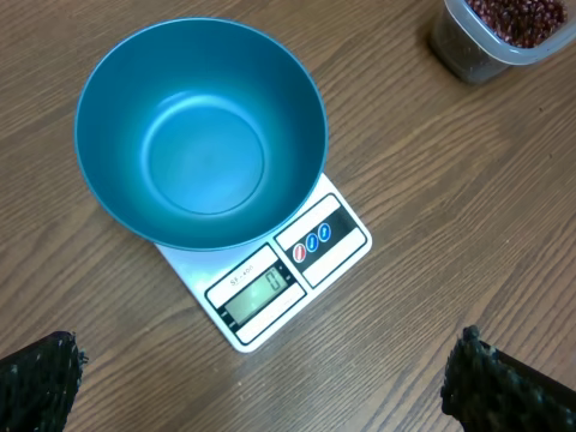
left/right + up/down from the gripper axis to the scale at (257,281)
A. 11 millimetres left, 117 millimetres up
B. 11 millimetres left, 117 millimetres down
B
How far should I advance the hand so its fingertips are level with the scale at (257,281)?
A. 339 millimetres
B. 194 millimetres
B
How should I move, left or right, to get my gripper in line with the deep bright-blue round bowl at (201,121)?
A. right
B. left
B
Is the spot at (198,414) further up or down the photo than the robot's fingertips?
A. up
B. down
B
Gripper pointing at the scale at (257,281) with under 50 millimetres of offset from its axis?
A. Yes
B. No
B
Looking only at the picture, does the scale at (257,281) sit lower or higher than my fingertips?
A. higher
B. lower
A
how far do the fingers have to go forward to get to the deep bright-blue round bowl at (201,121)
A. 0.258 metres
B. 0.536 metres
A
